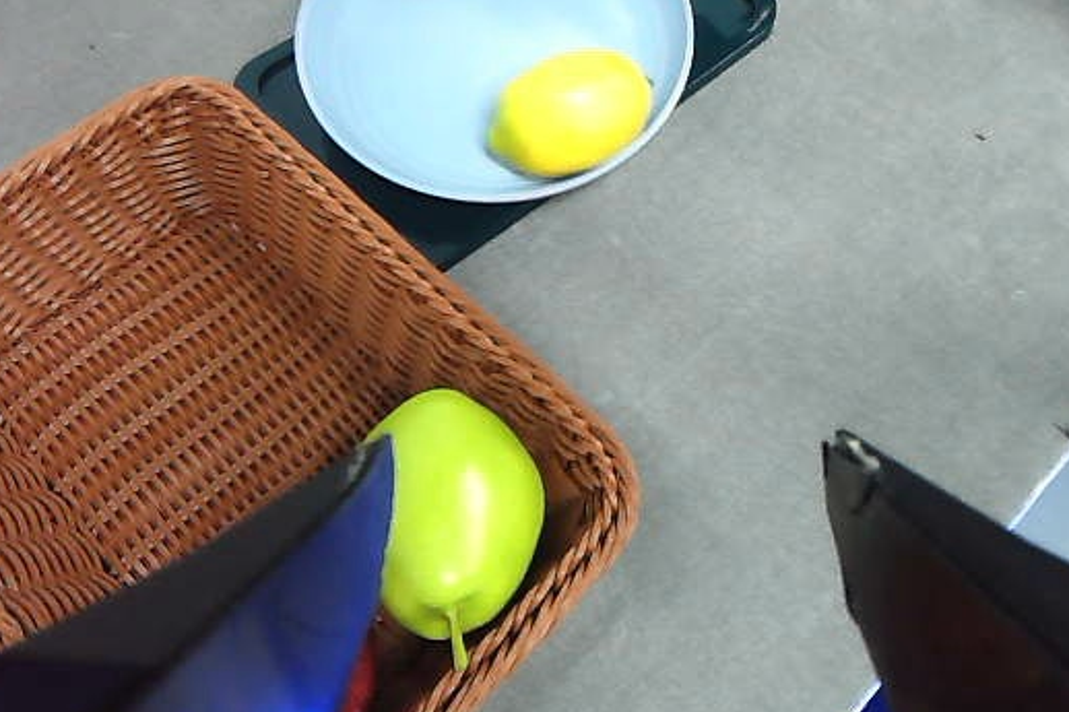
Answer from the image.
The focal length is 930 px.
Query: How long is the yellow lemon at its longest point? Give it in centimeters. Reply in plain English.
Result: 8.3cm, roughly.
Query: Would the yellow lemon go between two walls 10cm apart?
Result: Yep
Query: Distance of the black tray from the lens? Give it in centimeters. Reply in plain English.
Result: It's about 53.3cm away.
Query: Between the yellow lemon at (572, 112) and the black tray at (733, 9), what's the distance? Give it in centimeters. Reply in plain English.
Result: Around 15.7cm.
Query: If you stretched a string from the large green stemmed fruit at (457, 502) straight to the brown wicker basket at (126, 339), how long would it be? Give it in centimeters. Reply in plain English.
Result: Somewhere around 19.8cm.
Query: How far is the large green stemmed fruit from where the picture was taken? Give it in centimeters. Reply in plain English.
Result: It's roughly 31.5cm from the lens.
